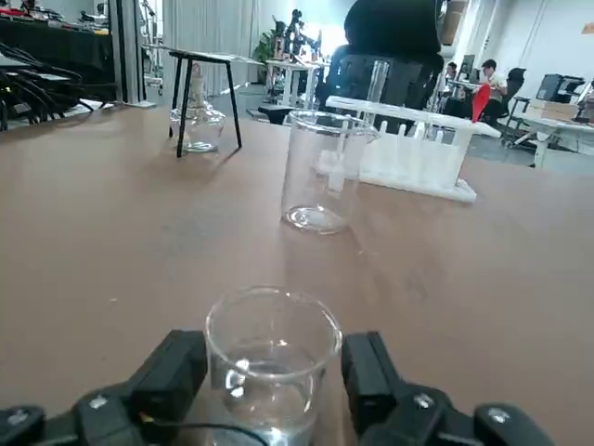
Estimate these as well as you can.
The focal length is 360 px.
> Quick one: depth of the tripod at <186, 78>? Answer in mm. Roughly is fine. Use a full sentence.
The tripod at <186, 78> sits 455 mm from the camera.
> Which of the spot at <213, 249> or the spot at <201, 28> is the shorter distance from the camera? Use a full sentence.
Looking at the spot at <213, 249> and the spot at <201, 28>, the camera sits closer to the spot at <213, 249>.
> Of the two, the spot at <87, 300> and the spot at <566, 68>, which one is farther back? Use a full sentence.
Between the spot at <566, 68> and the spot at <87, 300>, the one that lies farther from the camera is the spot at <566, 68>.
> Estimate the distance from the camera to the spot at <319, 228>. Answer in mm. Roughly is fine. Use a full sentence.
The estimated depth of the spot at <319, 228> from the camera is 336 mm.
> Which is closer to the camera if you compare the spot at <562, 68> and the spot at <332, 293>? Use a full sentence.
Looking at the spot at <562, 68> and the spot at <332, 293>, what sits nearer the lens is the spot at <332, 293>.
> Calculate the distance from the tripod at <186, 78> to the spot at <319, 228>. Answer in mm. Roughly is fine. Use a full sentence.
The 3D distance between the tripod at <186, 78> and the spot at <319, 228> comes to 278 mm.
